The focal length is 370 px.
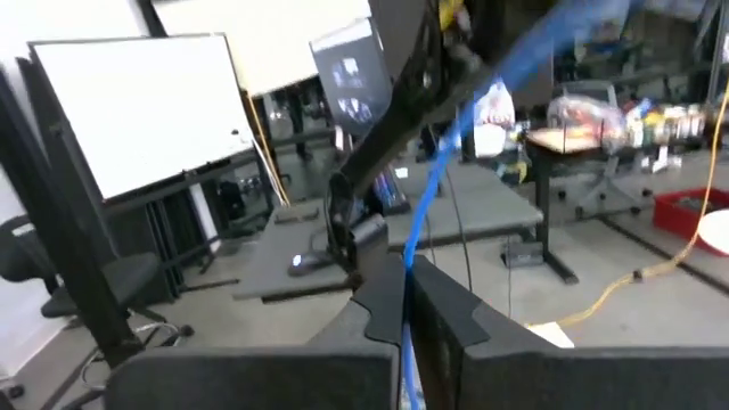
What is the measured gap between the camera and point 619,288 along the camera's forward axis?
2.04m

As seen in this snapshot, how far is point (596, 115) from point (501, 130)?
0.82 metres

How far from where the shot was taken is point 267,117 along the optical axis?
3.36m

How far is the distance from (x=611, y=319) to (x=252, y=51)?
118.88 inches

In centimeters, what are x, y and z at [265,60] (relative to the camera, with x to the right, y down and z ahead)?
(-85.3, -117.6, 296.6)

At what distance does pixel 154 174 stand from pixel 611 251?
3.06 meters

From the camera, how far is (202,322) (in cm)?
236.9

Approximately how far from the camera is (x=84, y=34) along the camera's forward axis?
2.40 m

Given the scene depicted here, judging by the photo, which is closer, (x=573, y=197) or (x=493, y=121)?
(x=493, y=121)

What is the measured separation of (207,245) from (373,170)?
292.2cm

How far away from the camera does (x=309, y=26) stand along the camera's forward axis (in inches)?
115.10

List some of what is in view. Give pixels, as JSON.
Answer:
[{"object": "blue cord", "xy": [407, 264]}]

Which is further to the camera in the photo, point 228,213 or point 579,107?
point 228,213

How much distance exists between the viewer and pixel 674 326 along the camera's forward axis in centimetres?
173.1

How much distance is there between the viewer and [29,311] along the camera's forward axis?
231.7cm

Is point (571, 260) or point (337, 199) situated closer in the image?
point (337, 199)

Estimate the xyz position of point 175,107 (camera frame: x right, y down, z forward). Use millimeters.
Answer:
(-1357, -684, 2535)

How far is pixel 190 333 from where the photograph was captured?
2239 millimetres
